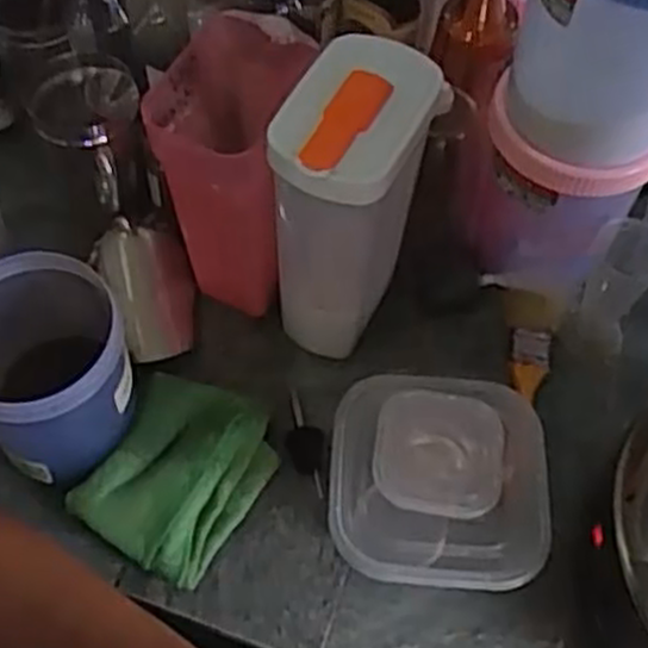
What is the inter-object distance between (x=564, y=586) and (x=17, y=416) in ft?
1.251

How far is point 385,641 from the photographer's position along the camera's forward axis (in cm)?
64.9

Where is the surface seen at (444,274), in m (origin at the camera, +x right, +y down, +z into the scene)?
(0.100, -0.042, 0.776)

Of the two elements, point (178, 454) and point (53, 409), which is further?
point (178, 454)

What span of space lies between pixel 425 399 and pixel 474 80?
27.0 cm

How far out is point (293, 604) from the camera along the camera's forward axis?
2.158 ft

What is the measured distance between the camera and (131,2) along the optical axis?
2.331 ft

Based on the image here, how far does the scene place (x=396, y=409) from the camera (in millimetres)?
623

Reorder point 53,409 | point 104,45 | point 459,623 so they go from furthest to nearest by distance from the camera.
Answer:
1. point 104,45
2. point 459,623
3. point 53,409

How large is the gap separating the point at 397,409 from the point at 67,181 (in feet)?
1.218

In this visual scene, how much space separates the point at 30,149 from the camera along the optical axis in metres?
0.834

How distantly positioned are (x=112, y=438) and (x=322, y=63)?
11.97 inches

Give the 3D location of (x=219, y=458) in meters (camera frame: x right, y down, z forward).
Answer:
(-0.075, 0.095, 0.675)

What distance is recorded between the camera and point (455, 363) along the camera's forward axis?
2.442ft

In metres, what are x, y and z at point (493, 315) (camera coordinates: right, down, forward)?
(0.137, -0.008, 0.763)

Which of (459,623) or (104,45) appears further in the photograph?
(104,45)

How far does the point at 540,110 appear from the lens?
0.639 m

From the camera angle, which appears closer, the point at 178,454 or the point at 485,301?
the point at 178,454

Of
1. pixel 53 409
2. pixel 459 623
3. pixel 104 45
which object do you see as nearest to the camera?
pixel 53 409

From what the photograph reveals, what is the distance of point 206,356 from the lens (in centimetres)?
74.2

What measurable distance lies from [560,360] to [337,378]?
0.589 feet

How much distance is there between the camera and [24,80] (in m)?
0.783

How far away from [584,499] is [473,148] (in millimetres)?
276
